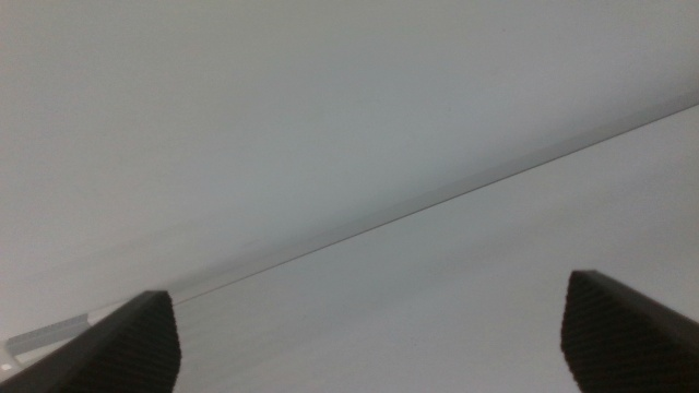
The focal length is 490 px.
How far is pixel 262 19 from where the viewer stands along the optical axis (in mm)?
526

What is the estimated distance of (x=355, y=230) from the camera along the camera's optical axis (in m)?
0.763

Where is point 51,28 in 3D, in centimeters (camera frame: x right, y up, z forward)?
(-27.5, 15.6, 45.0)

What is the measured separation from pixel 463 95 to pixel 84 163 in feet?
1.582

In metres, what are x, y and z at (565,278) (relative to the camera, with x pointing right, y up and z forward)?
(0.245, -0.092, 0.576)

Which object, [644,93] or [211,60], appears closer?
[211,60]

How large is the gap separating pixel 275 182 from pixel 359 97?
15.7 cm

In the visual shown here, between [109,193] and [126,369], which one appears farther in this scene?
[109,193]

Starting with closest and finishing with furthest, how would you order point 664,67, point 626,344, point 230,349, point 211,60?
1. point 626,344
2. point 211,60
3. point 230,349
4. point 664,67

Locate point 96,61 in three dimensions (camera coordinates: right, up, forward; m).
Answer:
(-0.250, 0.134, 0.482)

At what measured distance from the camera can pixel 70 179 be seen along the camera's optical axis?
543 millimetres

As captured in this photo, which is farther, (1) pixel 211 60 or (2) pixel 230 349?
(2) pixel 230 349

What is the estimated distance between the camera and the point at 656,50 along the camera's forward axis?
2.475 ft

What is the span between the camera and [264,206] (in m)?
0.669

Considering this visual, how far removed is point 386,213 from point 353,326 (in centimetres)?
23.7

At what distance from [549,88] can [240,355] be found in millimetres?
567

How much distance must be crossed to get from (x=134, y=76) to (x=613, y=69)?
666 mm

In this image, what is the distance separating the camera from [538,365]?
504mm

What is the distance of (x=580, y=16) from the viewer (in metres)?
0.677

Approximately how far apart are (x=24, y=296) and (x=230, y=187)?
0.282 m

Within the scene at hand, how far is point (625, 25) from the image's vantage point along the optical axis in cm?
71.0

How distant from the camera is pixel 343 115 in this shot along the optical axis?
639 millimetres

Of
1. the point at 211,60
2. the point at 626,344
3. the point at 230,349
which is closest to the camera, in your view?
the point at 626,344
